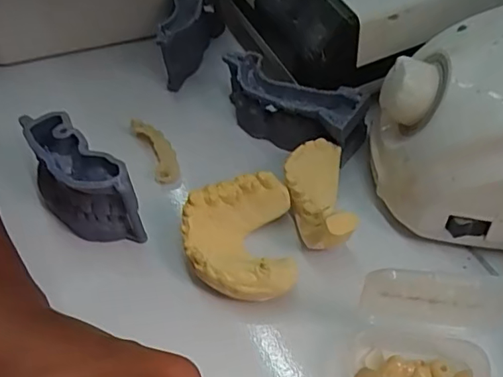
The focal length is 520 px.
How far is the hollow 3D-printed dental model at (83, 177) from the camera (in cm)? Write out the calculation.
Opposite edges: (63, 112), (101, 242)
True span ≈ 6.9 cm
Apparent span = √((101 − 63)² + (242 − 112)²) = 135 px
Distance from the camera = focal length × true span ÷ apparent span = 520 × 6.9 ÷ 135 = 26.6 cm
